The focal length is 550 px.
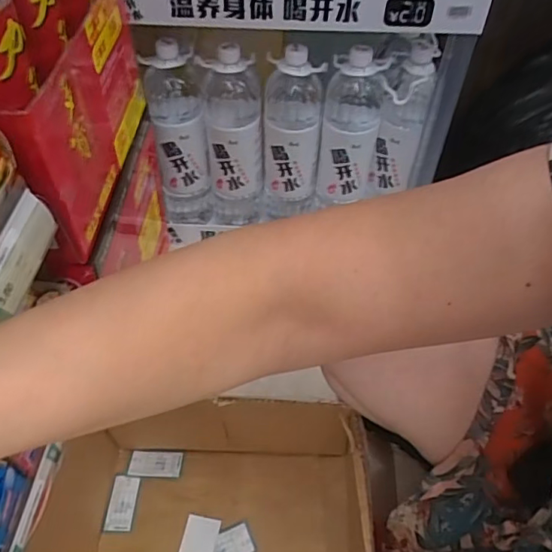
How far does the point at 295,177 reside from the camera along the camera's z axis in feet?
2.89

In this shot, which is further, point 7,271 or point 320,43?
point 320,43

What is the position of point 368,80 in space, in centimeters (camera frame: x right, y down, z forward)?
(13.4, -28.2, 78.6)

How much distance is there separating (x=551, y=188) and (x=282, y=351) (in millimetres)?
139

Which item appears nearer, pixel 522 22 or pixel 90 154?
pixel 90 154

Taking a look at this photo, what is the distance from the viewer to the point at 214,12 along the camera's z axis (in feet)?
2.17

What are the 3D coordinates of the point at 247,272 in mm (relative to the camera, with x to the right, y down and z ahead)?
(-13, -2, 247)

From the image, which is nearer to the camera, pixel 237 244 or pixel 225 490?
pixel 237 244

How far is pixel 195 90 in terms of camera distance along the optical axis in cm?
86.2

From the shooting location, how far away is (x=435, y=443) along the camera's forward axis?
44.4cm

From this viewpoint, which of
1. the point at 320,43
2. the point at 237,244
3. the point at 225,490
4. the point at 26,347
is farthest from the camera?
the point at 320,43

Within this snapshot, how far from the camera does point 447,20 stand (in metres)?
0.67

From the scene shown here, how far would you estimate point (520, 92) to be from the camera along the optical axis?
2.884 ft

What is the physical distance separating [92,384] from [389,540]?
17.44 inches

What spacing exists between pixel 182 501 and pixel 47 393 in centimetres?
43.2

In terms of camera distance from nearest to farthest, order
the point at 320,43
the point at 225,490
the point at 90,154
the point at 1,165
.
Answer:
the point at 1,165 < the point at 90,154 < the point at 225,490 < the point at 320,43

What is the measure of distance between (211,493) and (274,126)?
512 mm

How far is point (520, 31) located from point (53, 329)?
913 mm

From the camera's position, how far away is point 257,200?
97.0 cm

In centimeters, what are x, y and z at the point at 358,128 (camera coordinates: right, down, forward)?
(12.4, -22.3, 82.3)

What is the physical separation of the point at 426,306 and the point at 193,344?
0.10m

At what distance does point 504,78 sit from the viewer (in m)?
0.94

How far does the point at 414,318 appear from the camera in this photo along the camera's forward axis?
9.68 inches
